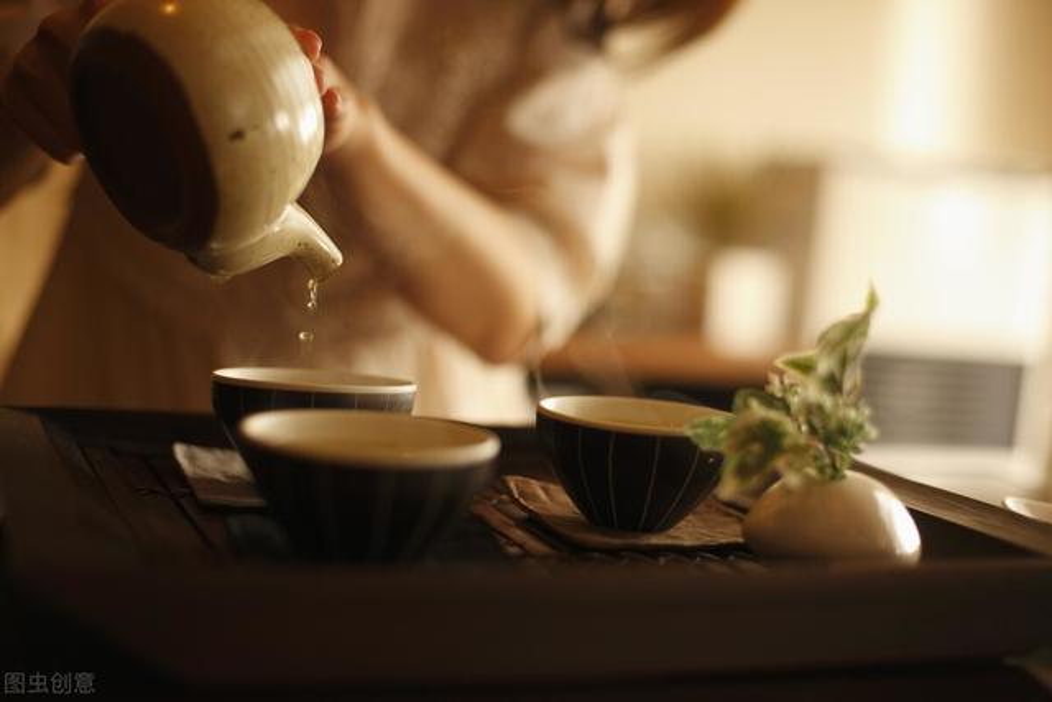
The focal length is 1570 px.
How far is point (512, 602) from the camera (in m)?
0.46
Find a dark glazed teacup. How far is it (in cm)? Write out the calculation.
Pixel: (364, 479)
Edges: (252, 472), (482, 485)
Size in the image = sqrt((482 - 252)^2 + (485 - 472)^2) = 230 px
Actual size: about 7.6 cm
Distance from the camera = focal length * actual size / size in the image = 1570 * 7.6 / 230 = 51.9 cm
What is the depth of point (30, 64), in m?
0.64
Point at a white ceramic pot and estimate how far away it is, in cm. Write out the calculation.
Pixel: (832, 521)
Edges: (747, 517), (916, 525)
Size in the image = sqrt((916 - 747)^2 + (525 - 517)^2) = 169 px
Actual size: about 6.2 cm
Distance from the camera = focal length * actual size / size in the image = 1570 * 6.2 / 169 = 57.6 cm
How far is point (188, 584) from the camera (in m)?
0.44
